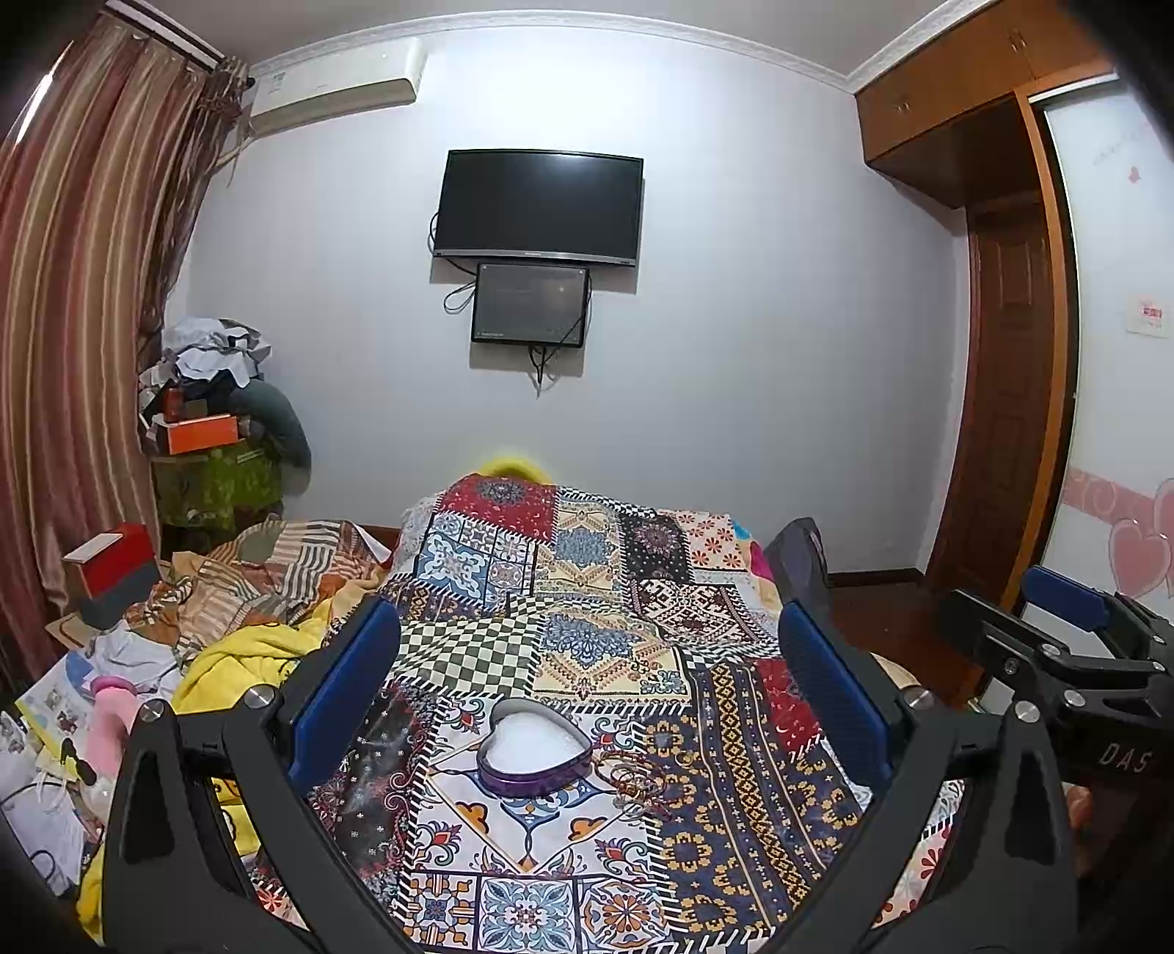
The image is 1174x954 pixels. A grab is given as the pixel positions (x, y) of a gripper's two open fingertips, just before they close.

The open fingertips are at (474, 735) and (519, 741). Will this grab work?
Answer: Yes

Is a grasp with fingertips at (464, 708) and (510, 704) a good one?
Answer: No

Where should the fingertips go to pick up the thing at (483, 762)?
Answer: [[469, 755], [518, 748]]

